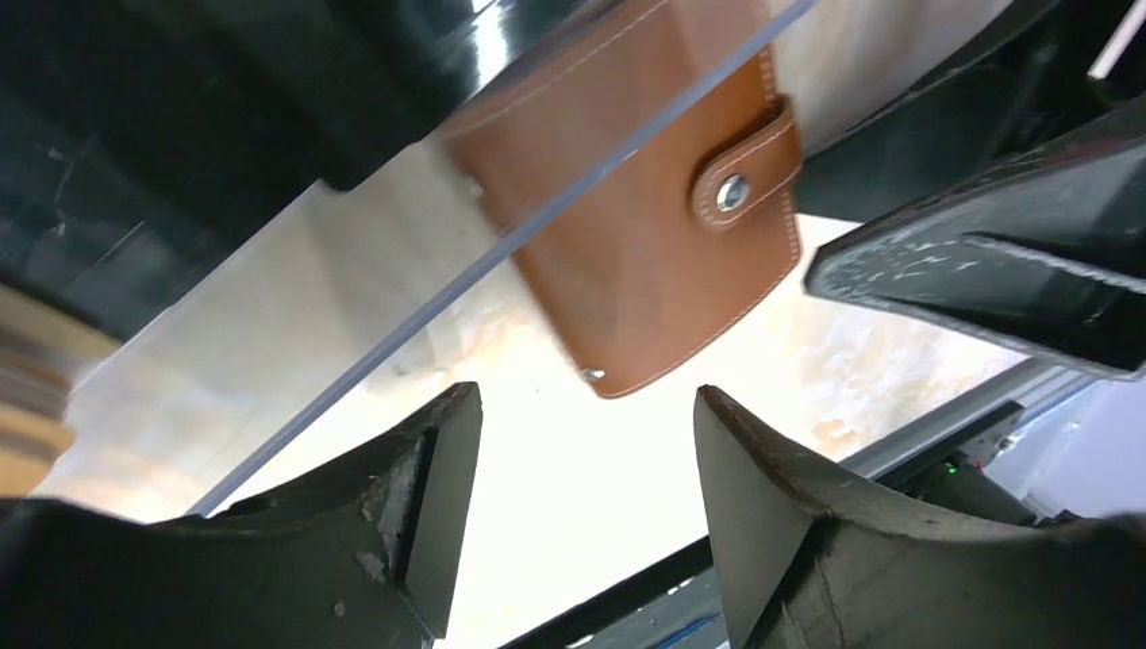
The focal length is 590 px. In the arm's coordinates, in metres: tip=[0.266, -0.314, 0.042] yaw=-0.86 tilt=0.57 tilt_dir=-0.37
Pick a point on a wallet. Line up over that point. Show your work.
Wallet: pixel (666, 253)
Going straight down, the gripper lands at: (530, 337)
Error right in the image ≈ 0.033 m
Error up in the image ≈ 0.027 m
Image right, in the arm's axes = (cos(yaw), sin(yaw)) = (cos(-0.86), sin(-0.86)) = (0.652, -0.758)
Image up, in the arm's axes = (-sin(yaw), cos(yaw)) = (0.758, 0.652)
Move = error right * image right + error up * image up = 0.033 * (0.652, -0.758) + 0.027 * (0.758, 0.652) = (0.042, -0.007) m
Goal = tip + move = (0.266, -0.314) + (0.042, -0.007) = (0.308, -0.321) m
Length of the move = sqrt(0.042^2 + (-0.007)^2) = 0.043 m
Lined up already (within 0.02 m)? 0.043 >= 0.02, so no
